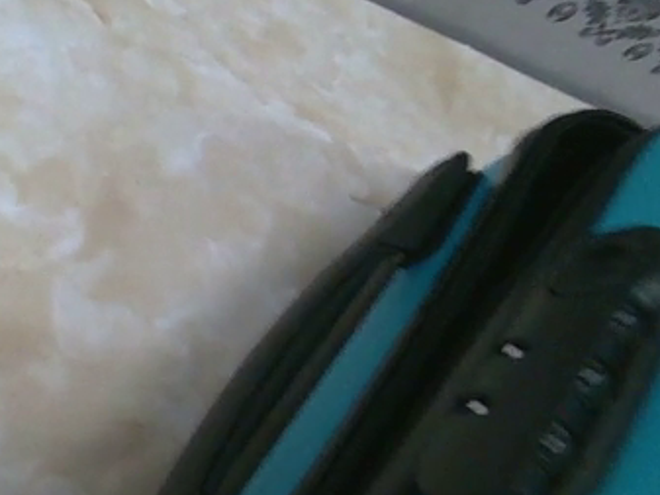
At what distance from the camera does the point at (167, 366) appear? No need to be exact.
It's roughly 11 in from the lens.
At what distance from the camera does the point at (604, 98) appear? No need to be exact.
It's roughly 19 in from the lens.
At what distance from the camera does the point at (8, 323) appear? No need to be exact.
It's roughly 9 in from the lens.
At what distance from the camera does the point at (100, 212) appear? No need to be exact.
It's roughly 11 in from the lens.
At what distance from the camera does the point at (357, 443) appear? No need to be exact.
It's roughly 7 in from the lens.
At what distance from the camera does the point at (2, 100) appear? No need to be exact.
It's roughly 10 in from the lens.
